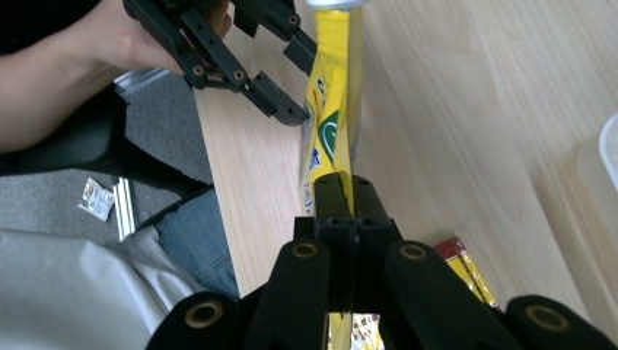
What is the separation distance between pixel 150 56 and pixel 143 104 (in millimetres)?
1248

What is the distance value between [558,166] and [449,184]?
7.1 centimetres

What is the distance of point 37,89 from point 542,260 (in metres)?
0.448

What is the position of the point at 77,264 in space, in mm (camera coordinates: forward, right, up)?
(376, -276, -106)

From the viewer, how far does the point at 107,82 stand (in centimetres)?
31.6

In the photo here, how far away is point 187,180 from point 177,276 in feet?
0.845

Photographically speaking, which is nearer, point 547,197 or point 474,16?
point 547,197

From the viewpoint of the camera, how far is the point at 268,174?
0.299 m

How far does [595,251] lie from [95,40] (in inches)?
15.46

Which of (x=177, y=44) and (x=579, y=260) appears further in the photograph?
(x=579, y=260)

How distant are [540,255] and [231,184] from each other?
25.8 centimetres

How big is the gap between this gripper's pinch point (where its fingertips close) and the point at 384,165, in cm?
15.9

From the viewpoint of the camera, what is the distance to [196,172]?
118.7 centimetres

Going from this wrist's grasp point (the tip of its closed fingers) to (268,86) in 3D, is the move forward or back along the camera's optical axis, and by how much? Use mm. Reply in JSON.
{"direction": "forward", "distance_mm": 79}

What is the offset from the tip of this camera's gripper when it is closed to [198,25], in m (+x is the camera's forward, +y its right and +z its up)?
(0.071, -0.073, 0.096)

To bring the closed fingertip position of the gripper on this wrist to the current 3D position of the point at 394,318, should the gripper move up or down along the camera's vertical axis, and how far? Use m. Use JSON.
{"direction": "down", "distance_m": 0.022}

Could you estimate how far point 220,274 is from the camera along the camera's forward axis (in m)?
0.403

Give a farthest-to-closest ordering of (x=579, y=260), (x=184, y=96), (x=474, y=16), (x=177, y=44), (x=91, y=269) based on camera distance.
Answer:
(x=184, y=96), (x=91, y=269), (x=474, y=16), (x=579, y=260), (x=177, y=44)

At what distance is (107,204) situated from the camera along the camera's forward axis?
136.4 centimetres

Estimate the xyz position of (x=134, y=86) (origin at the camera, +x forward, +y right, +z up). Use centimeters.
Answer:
(133.6, -73.6, 37.9)

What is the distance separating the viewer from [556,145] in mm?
218

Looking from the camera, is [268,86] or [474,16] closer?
[268,86]

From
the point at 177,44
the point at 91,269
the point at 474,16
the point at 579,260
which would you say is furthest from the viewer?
the point at 91,269

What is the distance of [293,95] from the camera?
0.987 feet

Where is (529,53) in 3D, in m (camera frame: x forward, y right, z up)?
(0.231, 0.163, 0.091)

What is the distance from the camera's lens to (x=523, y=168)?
22.4cm

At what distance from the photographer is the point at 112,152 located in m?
0.343
